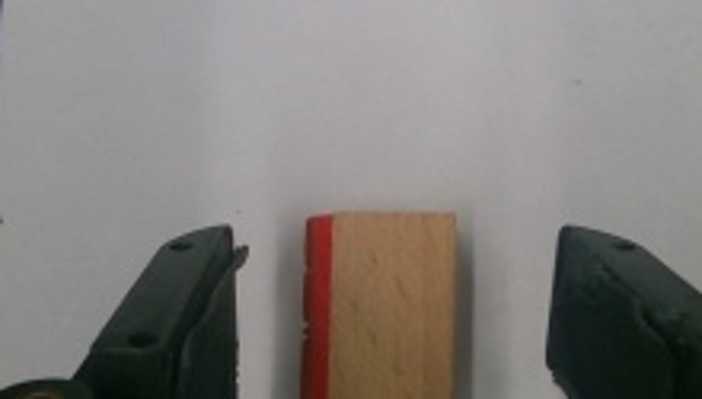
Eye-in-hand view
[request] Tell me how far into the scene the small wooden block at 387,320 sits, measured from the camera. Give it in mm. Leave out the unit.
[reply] 113
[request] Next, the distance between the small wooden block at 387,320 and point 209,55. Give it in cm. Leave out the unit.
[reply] 6.4
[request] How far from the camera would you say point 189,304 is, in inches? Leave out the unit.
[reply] 3.0
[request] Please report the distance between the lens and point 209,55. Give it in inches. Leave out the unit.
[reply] 5.4
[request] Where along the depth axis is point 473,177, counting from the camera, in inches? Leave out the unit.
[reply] 5.1
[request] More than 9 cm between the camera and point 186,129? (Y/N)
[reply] Y
